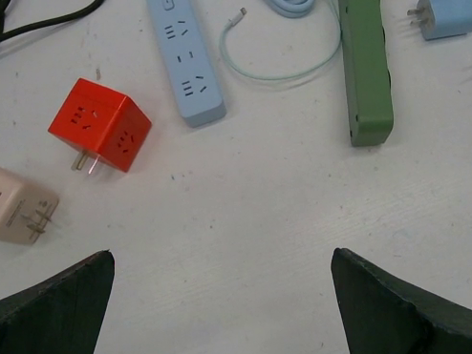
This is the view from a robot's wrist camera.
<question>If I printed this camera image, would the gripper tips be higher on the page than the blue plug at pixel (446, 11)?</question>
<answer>no</answer>
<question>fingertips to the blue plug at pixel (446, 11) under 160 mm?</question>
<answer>no</answer>
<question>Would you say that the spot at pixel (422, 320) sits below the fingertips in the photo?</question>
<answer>yes</answer>
